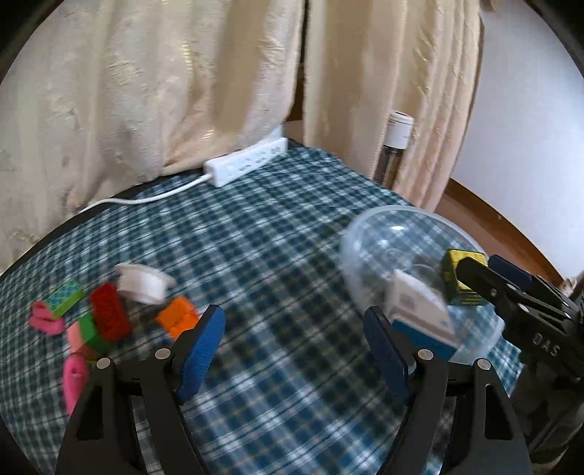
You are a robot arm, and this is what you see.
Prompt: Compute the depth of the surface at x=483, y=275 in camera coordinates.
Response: About 10.9 cm

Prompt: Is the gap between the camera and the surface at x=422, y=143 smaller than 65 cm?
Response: No

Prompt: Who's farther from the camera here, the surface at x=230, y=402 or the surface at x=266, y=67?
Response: The surface at x=266, y=67

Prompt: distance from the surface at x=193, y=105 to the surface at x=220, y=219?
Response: About 24.9 cm

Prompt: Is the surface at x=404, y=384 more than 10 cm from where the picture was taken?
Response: No

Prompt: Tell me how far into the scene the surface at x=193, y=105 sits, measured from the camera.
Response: About 33.4 cm

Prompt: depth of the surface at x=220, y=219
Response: About 29.9 cm

